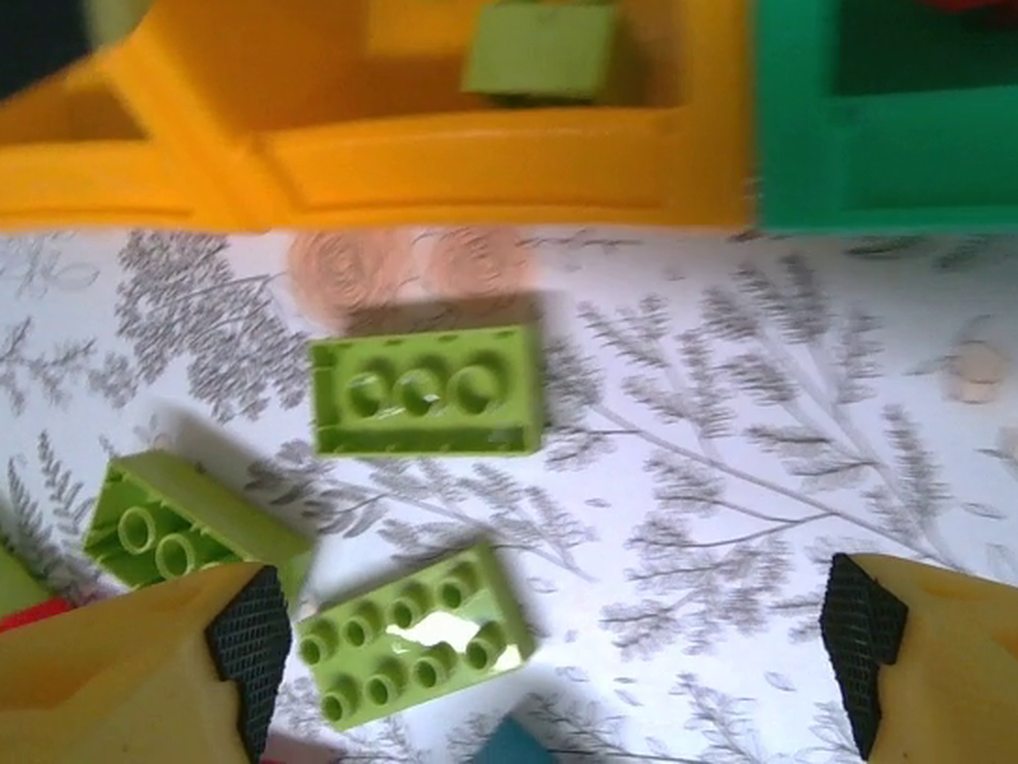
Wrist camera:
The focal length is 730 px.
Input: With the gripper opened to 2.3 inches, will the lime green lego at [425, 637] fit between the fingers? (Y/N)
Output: Y.
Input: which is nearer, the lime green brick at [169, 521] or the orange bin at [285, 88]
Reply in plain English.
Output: Between the lime green brick at [169, 521] and the orange bin at [285, 88], the one more in the foreground is the orange bin.
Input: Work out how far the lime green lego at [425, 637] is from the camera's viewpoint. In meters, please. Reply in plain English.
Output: From the lens, the lime green lego at [425, 637] is about 0.191 meters away.
